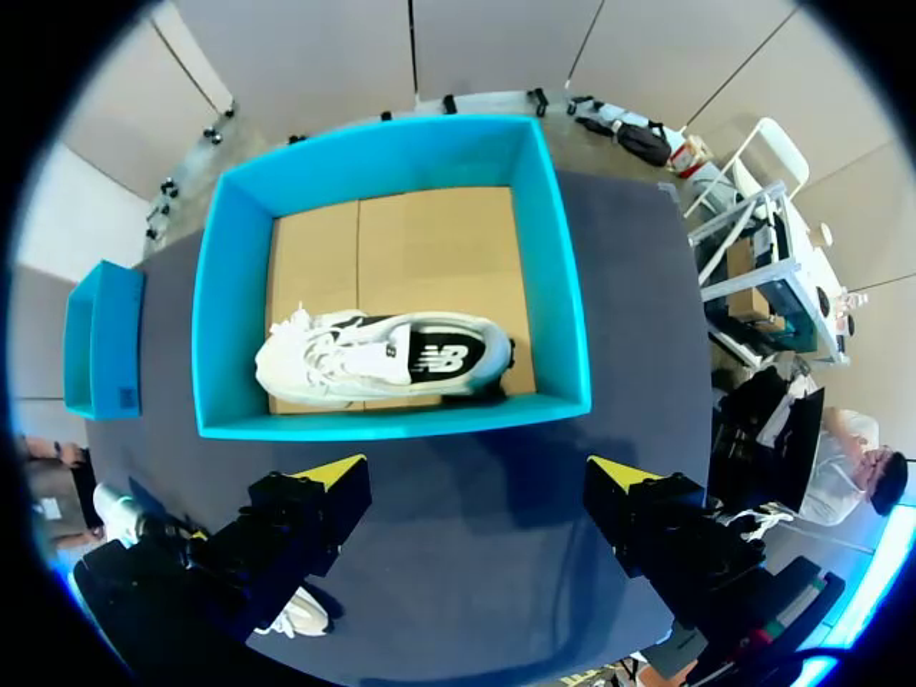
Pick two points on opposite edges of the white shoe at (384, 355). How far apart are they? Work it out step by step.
Actual size ≈ 7.6 cm
Edges: (383, 400), (385, 316)
Size in pixels = √((385 - 383)² + (400 - 316)²) = 84 px
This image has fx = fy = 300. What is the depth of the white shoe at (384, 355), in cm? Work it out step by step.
Distance = focal length · actual size / size in pixels = 300 · 7.6 / 84 = 27.1 cm
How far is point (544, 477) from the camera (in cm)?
35.9
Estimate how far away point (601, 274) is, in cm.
38.7
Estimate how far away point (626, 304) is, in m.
0.386
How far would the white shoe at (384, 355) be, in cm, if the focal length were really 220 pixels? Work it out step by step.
Distance = focal length · actual size / size in pixels = 220 · 7.6 / 84 = 19.9 cm
